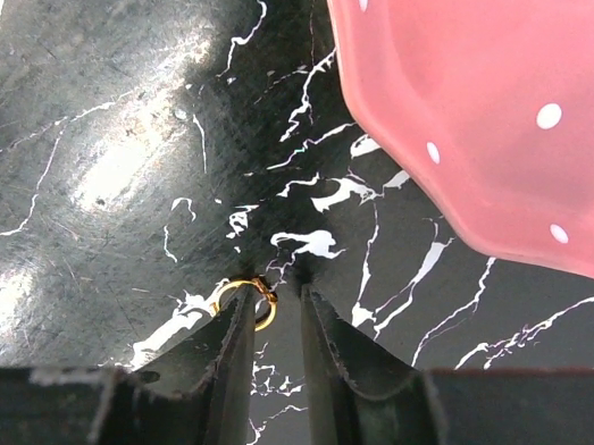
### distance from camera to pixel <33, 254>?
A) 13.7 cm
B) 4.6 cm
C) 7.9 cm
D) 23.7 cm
A)

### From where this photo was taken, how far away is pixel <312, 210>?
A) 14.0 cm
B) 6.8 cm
A)

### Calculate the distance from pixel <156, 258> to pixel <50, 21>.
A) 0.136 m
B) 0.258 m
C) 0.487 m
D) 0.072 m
D)

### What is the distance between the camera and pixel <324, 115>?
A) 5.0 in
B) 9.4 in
A)

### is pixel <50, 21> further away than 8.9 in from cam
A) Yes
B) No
B)

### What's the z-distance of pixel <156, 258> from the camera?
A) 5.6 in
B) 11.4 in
A)

